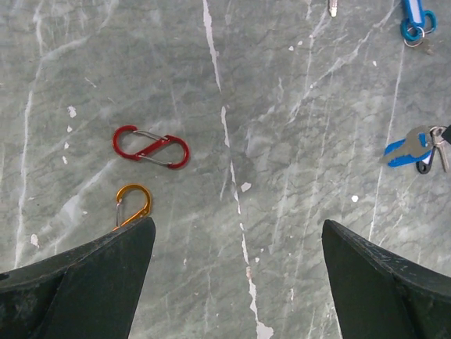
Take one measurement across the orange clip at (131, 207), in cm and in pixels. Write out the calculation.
Actual span ≈ 2.2 cm
Edge pixels: (116, 206), (150, 209)
Span in pixels = sqrt((150 - 116)^2 + (209 - 206)^2) = 34 px
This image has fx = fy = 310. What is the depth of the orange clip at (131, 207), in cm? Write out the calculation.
Depth = focal length * actual span / span in pixels = 310 * 2.2 / 34 = 20.1 cm
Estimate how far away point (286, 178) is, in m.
0.257
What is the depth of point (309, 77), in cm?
26.3
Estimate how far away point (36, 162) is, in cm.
18.5
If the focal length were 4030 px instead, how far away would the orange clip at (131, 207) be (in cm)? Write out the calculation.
Depth = focal length * actual span / span in pixels = 4030 * 2.2 / 34 = 260.8 cm
